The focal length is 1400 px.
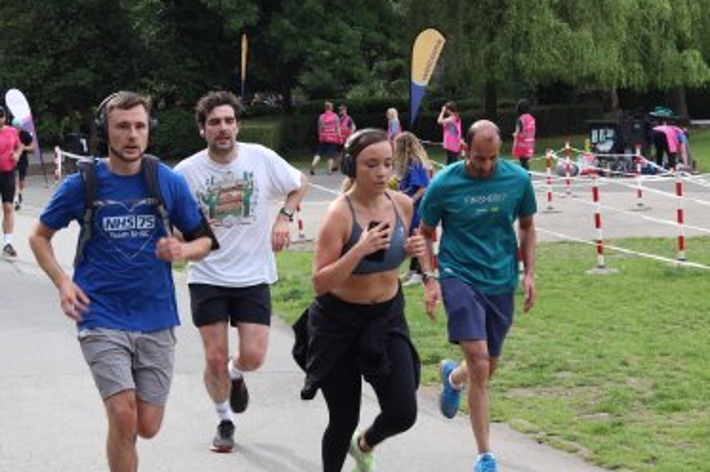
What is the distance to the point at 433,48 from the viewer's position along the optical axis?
15805 millimetres

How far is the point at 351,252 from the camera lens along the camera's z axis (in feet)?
19.4

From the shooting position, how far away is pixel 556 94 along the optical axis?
51146mm

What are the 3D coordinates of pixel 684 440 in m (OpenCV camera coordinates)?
(1.77, 1.09, 7.58)

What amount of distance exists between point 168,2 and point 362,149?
36.6 m

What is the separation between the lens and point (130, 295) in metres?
5.75

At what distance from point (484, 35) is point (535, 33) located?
1.82m

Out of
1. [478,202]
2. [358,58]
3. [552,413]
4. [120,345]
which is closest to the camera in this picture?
[120,345]

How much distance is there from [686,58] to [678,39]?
1.00 m

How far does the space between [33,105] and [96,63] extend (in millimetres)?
2472

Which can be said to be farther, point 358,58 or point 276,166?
point 358,58

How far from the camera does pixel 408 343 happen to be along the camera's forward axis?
20.6 ft

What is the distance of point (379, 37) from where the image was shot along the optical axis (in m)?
40.5

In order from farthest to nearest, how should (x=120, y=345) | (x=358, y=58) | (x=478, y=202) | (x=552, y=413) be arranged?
(x=358, y=58) → (x=552, y=413) → (x=478, y=202) → (x=120, y=345)

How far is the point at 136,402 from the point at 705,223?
14884mm

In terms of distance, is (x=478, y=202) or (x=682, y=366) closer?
(x=478, y=202)

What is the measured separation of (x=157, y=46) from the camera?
41.6m

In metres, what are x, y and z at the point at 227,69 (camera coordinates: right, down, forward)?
(-3.84, -5.01, 42.00)

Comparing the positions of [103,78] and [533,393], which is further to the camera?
[103,78]

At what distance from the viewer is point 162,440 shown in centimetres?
765

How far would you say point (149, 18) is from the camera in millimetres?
41923

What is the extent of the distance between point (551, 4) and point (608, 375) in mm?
30637

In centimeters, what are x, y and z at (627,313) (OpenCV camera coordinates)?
(231, 65, 1197)
